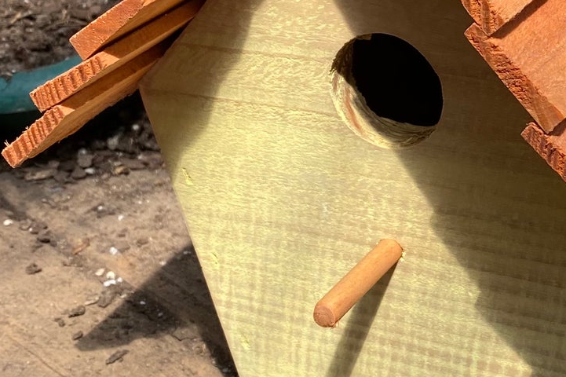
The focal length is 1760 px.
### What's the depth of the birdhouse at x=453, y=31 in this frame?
The camera is 47.5 cm from the birdhouse at x=453, y=31.

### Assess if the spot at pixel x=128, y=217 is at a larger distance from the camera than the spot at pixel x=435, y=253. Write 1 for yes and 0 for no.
1

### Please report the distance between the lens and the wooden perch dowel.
47.9 cm from the camera.

